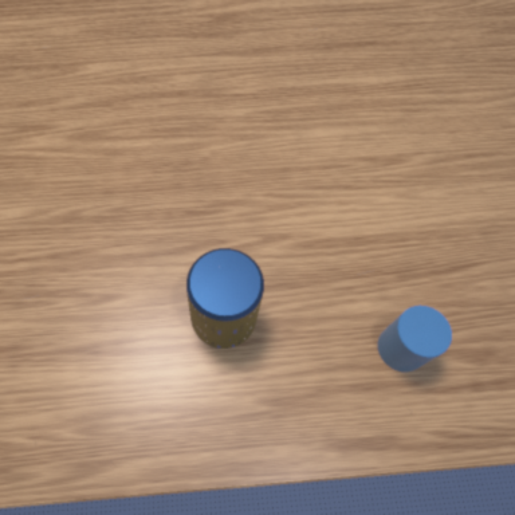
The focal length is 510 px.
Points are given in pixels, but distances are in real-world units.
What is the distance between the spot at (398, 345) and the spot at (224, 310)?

Approx. 7 in.

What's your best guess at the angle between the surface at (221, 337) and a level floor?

Approx. 90 degrees.

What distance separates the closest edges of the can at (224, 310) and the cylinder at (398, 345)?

Approx. 5 in.

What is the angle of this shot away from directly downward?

Approx. 25 degrees.

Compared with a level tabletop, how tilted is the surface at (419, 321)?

Approx. 0 degrees.

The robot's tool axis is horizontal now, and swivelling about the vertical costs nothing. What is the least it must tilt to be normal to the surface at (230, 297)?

Approx. 90 degrees.

